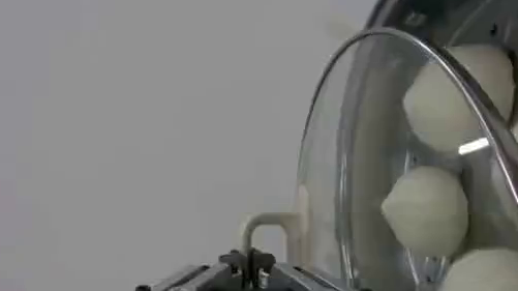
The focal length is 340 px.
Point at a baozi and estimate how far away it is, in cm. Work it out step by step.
Location: (426, 208)
Edge pixels: (406, 247), (454, 175)
Size in the image = √((454 − 406)² + (247 − 175)²) = 87 px
Real size ≈ 6.8 cm
Depth = focal length × real size ÷ size in the image = 340 × 6.8 ÷ 87 = 26.6 cm
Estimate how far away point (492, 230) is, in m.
0.229
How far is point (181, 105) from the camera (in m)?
0.550
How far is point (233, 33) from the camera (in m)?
0.578
